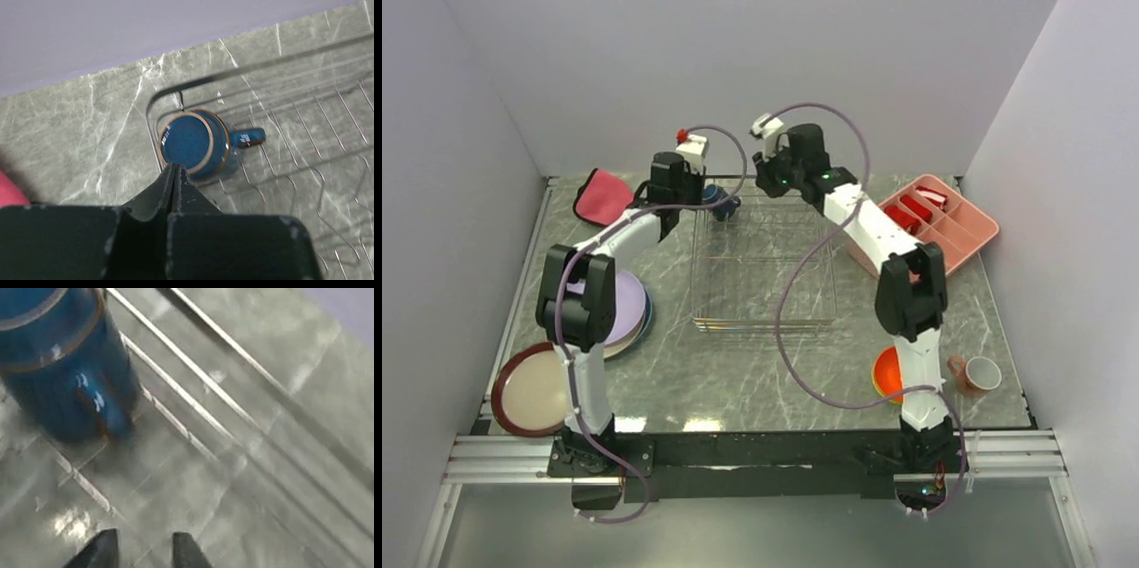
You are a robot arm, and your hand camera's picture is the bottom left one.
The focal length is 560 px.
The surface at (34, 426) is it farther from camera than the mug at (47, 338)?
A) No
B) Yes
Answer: B)
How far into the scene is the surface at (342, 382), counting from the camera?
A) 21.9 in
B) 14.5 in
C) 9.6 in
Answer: B)
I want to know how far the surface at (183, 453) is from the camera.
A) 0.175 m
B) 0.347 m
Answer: B)
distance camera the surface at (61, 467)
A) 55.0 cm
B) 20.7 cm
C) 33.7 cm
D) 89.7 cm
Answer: C)
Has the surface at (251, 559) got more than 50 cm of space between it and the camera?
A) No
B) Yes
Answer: A)
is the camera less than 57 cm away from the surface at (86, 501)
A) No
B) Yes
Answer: B)
